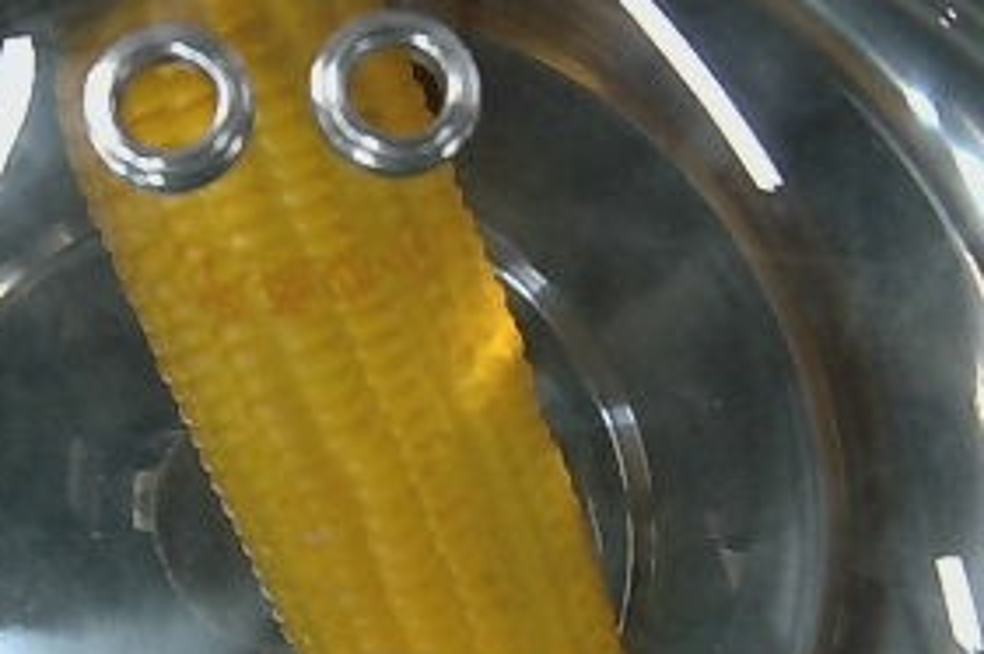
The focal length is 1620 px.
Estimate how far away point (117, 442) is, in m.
0.280
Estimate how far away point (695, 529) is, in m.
0.276
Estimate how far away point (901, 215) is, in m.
0.219
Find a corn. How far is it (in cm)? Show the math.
Position in the image: (320, 309)
Edge pixels: (198, 447), (509, 311)
Size in pixels = √((509 − 198)² + (447 − 311)²) = 339 px
True size ≈ 4.9 cm
Distance = focal length × true size ÷ size in pixels = 1620 × 4.9 ÷ 339 = 23.4 cm
